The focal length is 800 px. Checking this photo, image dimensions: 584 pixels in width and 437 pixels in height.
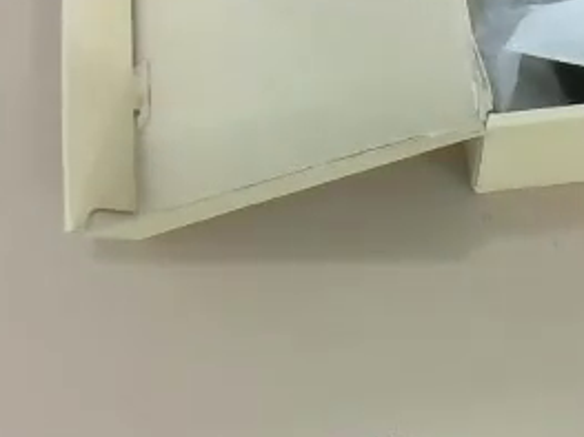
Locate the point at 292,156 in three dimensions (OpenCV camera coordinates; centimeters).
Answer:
(0.0, -2.7, 34.6)

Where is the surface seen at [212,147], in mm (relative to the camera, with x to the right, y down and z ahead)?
(-39, -35, 392)

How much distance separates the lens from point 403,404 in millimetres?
387

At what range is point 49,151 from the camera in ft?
1.475

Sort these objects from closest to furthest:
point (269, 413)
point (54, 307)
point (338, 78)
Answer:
1. point (338, 78)
2. point (269, 413)
3. point (54, 307)

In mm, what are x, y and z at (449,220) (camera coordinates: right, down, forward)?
(79, 1, 398)

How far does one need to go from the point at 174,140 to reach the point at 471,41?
18.3 cm

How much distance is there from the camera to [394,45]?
0.998ft

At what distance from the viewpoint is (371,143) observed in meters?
0.308

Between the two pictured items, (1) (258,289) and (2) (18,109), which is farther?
(2) (18,109)

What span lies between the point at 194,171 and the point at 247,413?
4.94 inches

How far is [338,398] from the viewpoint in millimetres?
393

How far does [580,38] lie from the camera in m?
0.299

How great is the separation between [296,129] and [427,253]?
4.00 inches

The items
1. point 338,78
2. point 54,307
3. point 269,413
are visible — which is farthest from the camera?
point 54,307

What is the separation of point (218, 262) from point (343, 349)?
79mm

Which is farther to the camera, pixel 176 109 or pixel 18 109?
pixel 18 109

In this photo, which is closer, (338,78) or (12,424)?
(338,78)

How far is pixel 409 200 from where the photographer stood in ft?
1.326

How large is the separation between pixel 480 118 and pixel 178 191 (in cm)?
18.1

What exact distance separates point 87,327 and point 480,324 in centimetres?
20.8

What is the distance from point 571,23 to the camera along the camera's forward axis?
302 millimetres

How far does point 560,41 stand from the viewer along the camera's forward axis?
30.0 cm
